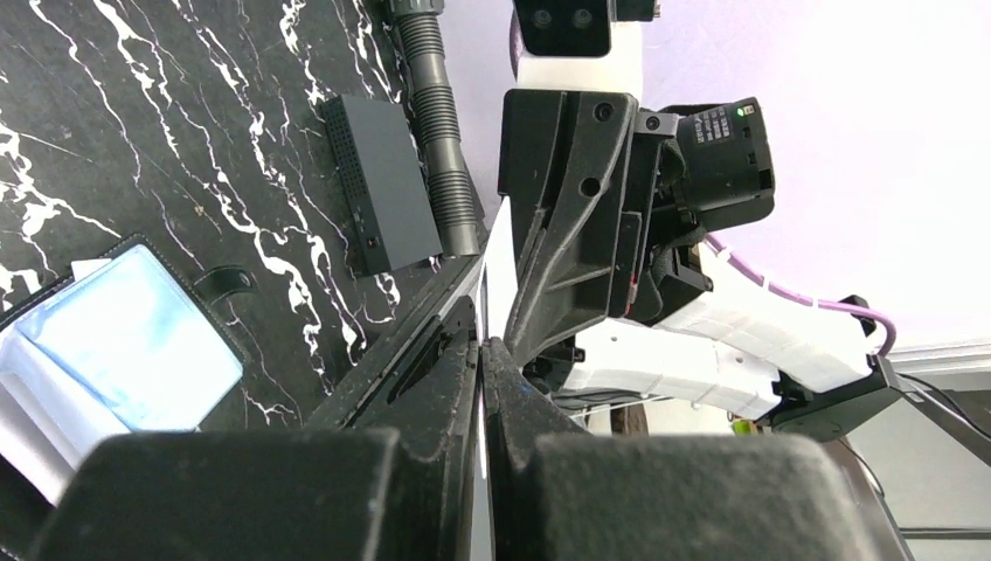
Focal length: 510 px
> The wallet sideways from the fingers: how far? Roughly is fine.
18 centimetres to the left.
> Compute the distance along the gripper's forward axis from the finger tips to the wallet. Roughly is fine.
5 centimetres.
